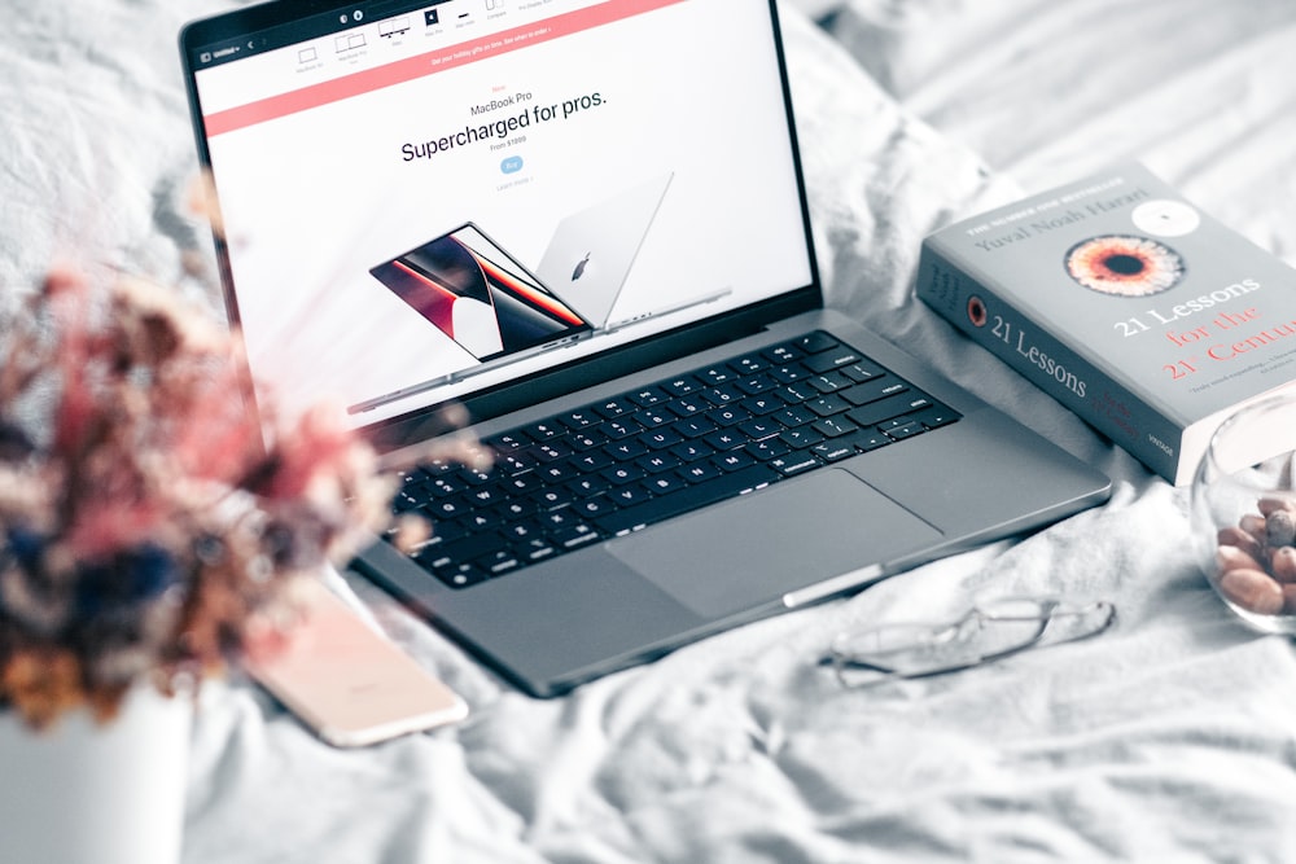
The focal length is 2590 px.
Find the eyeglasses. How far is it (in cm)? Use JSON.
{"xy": [963, 639], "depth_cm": 107.1}
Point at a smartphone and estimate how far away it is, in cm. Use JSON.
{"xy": [351, 679], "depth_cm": 104.7}
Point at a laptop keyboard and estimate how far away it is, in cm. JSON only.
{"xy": [659, 455], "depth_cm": 118.5}
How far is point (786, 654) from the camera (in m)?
1.064
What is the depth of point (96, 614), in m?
0.813
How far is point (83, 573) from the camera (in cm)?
81.3
